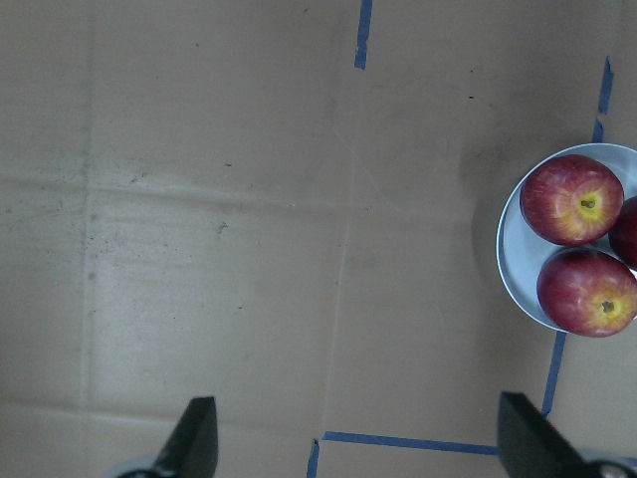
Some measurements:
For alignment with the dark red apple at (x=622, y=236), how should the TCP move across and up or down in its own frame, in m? You'd move 0.265 m to the right and 0.036 m up.
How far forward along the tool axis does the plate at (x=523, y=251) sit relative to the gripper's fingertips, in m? 0.298 m more.
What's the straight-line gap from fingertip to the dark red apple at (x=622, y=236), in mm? 376 mm, roughly.
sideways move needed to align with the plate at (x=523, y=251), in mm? Around 187 mm to the right.
